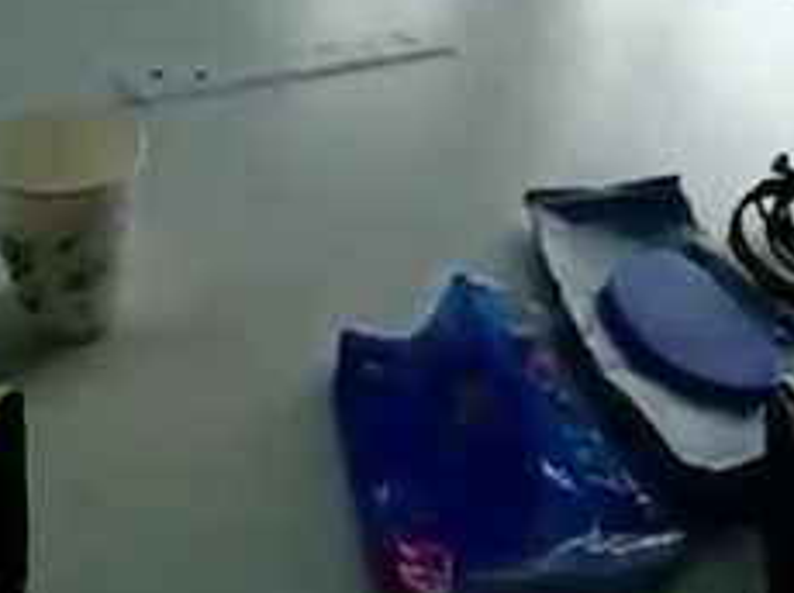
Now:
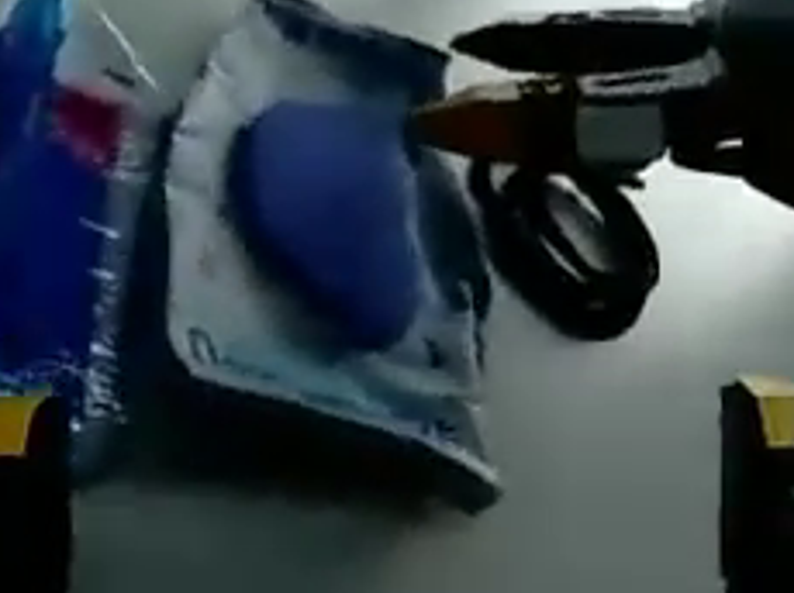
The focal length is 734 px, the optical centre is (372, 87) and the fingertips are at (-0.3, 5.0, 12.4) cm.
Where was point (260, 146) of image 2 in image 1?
[626, 314]
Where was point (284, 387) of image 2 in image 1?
[754, 449]
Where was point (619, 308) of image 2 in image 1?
out of view
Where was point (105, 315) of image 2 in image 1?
[624, 473]
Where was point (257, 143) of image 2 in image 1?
[622, 313]
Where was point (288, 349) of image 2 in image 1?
[735, 428]
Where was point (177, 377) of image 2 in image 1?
[706, 479]
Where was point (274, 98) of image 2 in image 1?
[603, 275]
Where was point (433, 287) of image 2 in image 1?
[768, 342]
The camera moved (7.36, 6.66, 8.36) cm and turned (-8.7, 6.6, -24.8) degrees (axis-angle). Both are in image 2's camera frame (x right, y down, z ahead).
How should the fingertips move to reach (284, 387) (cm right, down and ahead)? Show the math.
Match in image 1: (754, 449)
Lens distortion: too large to triangulate
Estimated depth ≈ 16.7 cm
Right of the camera ≈ -2.1 cm
Down from the camera ≈ 7.3 cm
From the fingertips = (right, down, depth) - fingertips = (-2.1, 7.3, 16.7) - (-0.3, 5.0, 12.4) = (-1.8, 2.3, 4.3) cm
Between the fingers? no
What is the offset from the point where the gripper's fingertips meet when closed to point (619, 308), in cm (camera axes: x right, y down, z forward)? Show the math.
Match in image 1: out of view, so can't triangulate
Estimated depth ≈ 30.9 cm
Right of the camera ≈ 11.2 cm
Down from the camera ≈ 10.1 cm
From the fingertips = (right, down, depth) - fingertips = (11.2, 10.1, 30.9) - (-0.3, 5.0, 12.4) = (11.5, 5.1, 18.5) cm
Between the fingers? no
